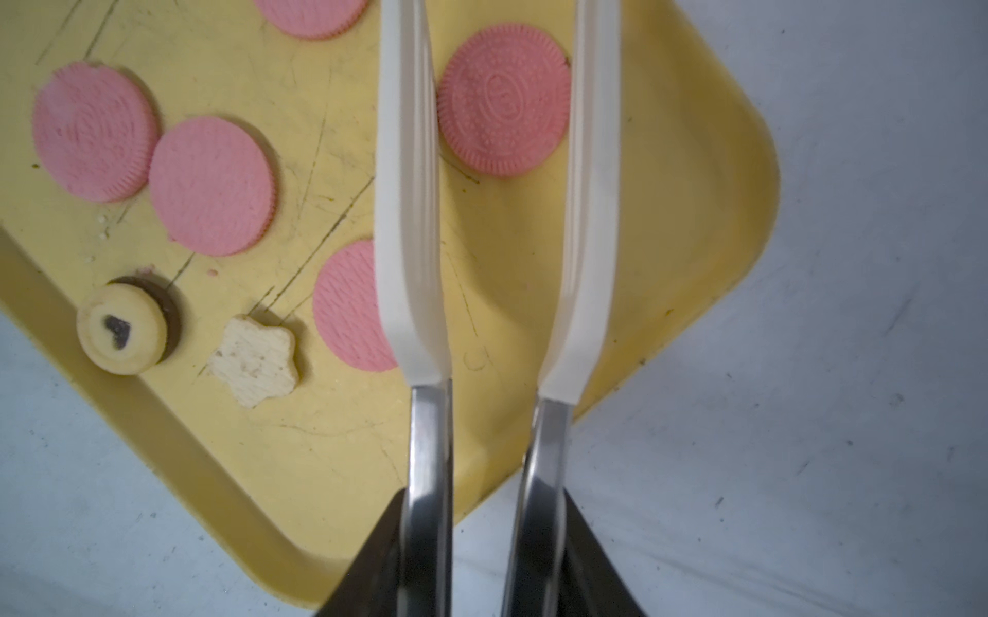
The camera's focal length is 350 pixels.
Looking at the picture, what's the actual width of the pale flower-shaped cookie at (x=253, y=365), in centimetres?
2.9 centimetres
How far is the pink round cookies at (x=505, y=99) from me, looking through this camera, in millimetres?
112 millimetres
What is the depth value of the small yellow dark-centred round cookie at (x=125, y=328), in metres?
0.121 metres
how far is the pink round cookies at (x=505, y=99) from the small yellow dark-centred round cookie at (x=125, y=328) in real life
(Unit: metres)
0.150 metres
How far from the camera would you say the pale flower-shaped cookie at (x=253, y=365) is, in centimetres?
12.2 centimetres
